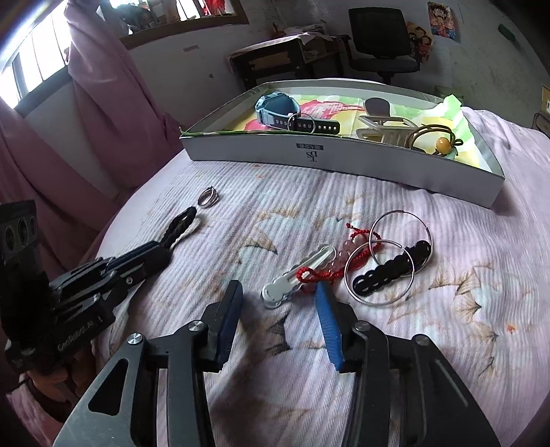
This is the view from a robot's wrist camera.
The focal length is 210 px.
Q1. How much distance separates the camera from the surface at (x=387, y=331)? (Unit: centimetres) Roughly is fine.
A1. 9cm.

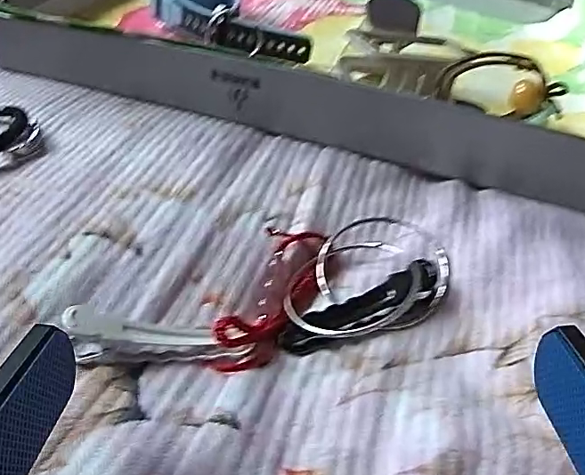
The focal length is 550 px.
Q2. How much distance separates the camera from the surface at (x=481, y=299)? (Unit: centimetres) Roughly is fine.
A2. 18cm.

